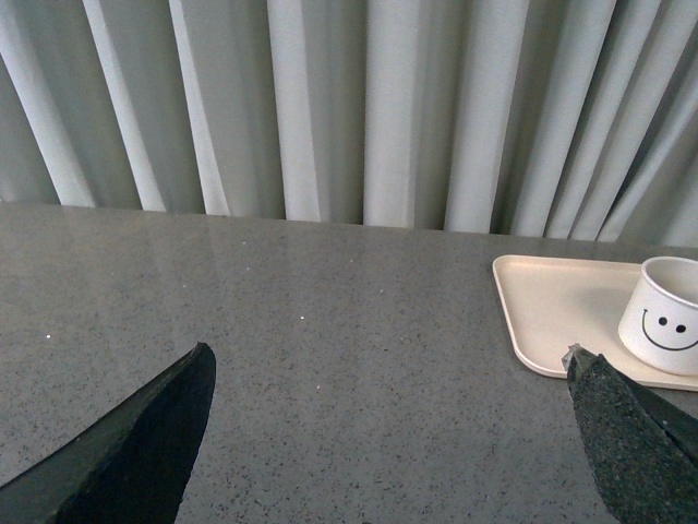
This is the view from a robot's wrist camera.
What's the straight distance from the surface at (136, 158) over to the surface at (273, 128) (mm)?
approx. 228 millimeters
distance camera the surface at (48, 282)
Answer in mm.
approx. 566 millimeters
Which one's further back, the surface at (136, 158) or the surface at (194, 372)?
the surface at (136, 158)
